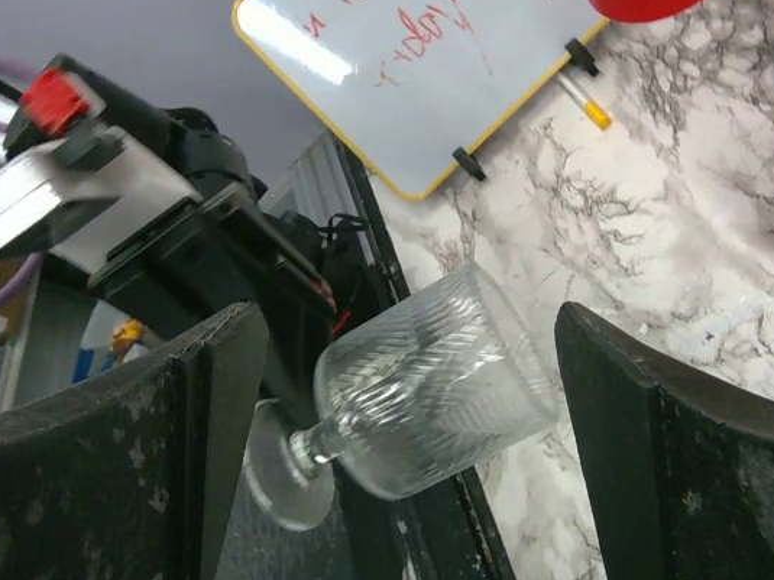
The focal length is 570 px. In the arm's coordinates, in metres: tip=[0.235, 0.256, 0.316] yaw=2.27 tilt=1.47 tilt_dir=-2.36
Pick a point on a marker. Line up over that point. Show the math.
Marker: at (601, 117)
Going straight down, the gripper lands at: (508, 368)
Gap right in the image ≈ -0.020 m, after correcting for the viewing angle (in raw pixels, the point is right of the landing spot)
Gap up in the image ≈ 0.309 m
Image right, in the arm's axes = (cos(yaw), sin(yaw)) = (cos(2.27), sin(2.27)) = (-0.644, 0.765)
Image up, in the arm's axes = (-sin(yaw), cos(yaw)) = (-0.765, -0.644)
Move = gap right × image right + gap up × image up = -0.020 × (-0.644, 0.765) + 0.309 × (-0.765, -0.644) = (-0.224, -0.214) m
New position = tip + move = (0.235, 0.256) + (-0.224, -0.214) = (0.011, 0.042) m
Distance to move = √((-0.224)² + (-0.214)²) = 0.310 m
Lined up before the move (within 0.02 m)? 0.310 ≥ 0.02, so no
